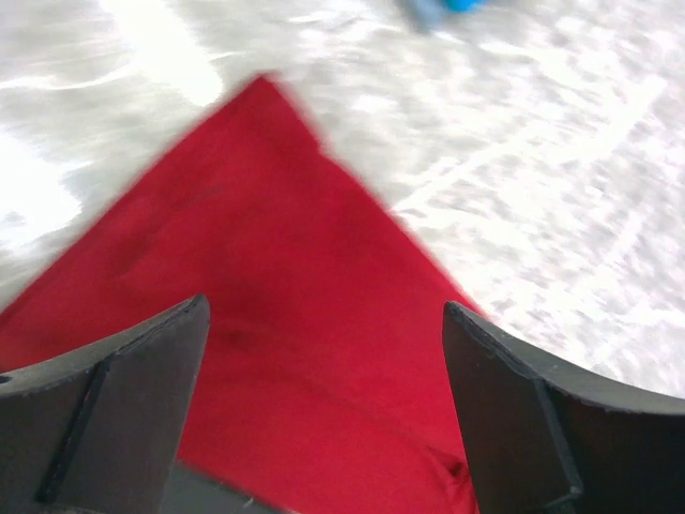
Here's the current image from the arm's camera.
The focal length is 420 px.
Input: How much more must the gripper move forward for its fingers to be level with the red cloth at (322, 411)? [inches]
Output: ~1.5 in
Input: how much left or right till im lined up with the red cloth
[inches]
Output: Left by 0.4 in
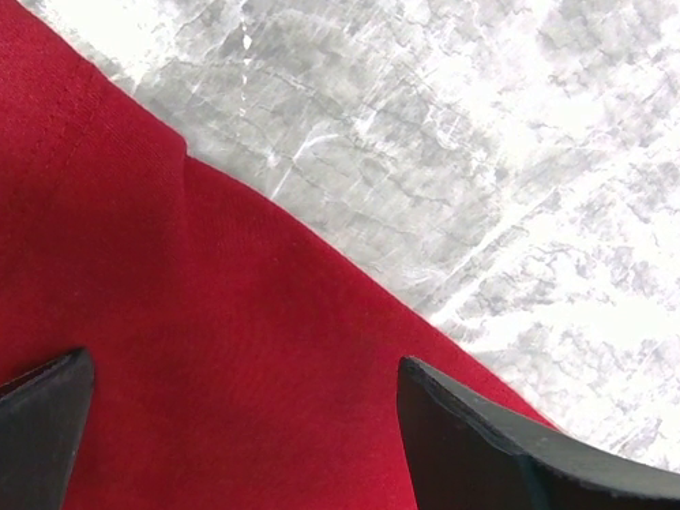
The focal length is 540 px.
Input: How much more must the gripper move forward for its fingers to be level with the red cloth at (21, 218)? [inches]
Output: ~0.7 in
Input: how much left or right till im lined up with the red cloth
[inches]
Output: Left by 2.2 in
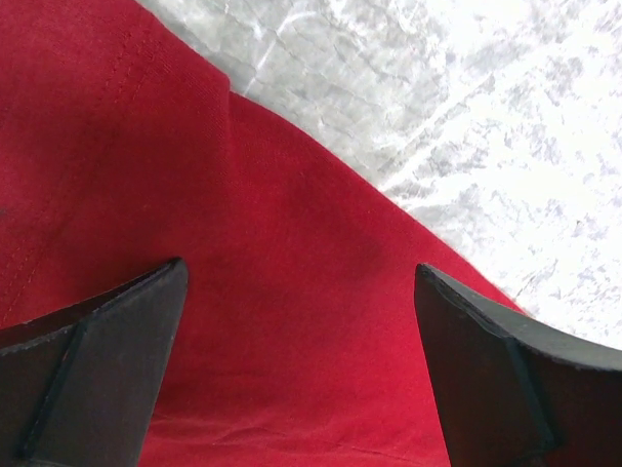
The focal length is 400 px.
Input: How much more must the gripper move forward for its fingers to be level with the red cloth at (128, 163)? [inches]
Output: ~0.6 in
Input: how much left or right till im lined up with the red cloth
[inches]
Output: Left by 2.2 in
